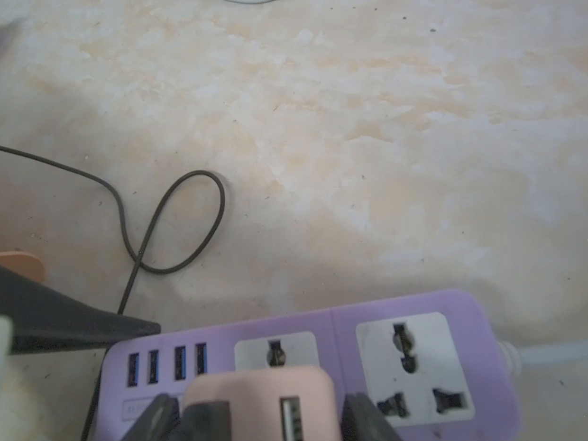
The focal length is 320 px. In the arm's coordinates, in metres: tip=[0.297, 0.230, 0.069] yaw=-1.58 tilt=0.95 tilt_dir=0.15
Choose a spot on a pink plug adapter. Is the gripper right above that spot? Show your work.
Pink plug adapter: at (285, 423)
Spot straight below the gripper: (262, 392)
Gap right in the image ≈ 0.008 m
Gap up in the image ≈ -0.006 m
Image right, in the arm's axes = (cos(yaw), sin(yaw)) = (cos(-1.58), sin(-1.58)) = (-0.009, -1.000)
Image up, in the arm's axes = (-sin(yaw), cos(yaw)) = (1.000, -0.009)
Move = gap right * image right + gap up * image up = 0.008 * (-0.009, -1.000) + (-0.006) * (1.000, -0.009) = (-0.006, -0.008) m
Target = tip + move = (0.297, 0.230) + (-0.006, -0.008) = (0.291, 0.222) m
Distance to move = sqrt((-0.006)^2 + (-0.008)^2) = 0.010 m
Lined up (within 0.02 m)? 0.010 < 0.02, so yes
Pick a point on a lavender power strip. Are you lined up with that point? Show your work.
Lavender power strip: at (433, 376)
Spot straight below the gripper: (262, 392)
Gap right in the image ≈ 0.053 m
Gap up in the image ≈ 0.004 m
Image right, in the arm's axes = (cos(yaw), sin(yaw)) = (cos(-1.58), sin(-1.58)) = (-0.009, -1.000)
Image up, in the arm's axes = (-sin(yaw), cos(yaw)) = (1.000, -0.009)
Move = gap right * image right + gap up * image up = 0.053 * (-0.009, -1.000) + 0.004 * (1.000, -0.009) = (0.004, -0.053) m
Target = tip + move = (0.297, 0.230) + (0.004, -0.053) = (0.301, 0.177) m
Distance to move = sqrt(0.004^2 + (-0.053)^2) = 0.053 m
Lined up (within 0.02 m)? 0.053 >= 0.02, so no
